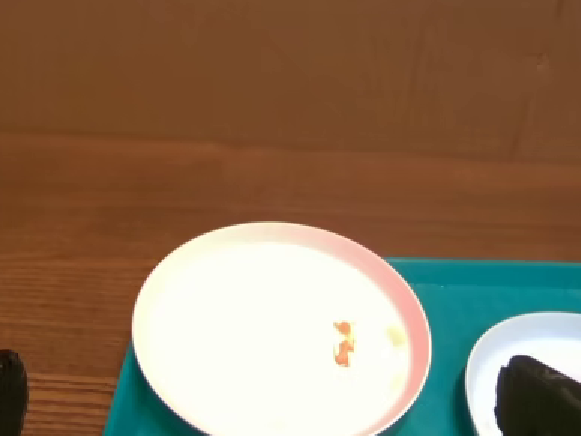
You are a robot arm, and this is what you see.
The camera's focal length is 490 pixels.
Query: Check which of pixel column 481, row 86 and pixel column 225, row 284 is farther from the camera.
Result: pixel column 481, row 86
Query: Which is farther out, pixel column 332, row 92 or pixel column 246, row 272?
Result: pixel column 332, row 92
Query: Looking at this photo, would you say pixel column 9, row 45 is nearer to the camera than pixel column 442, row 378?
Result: no
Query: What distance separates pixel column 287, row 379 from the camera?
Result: about 29.8 centimetres
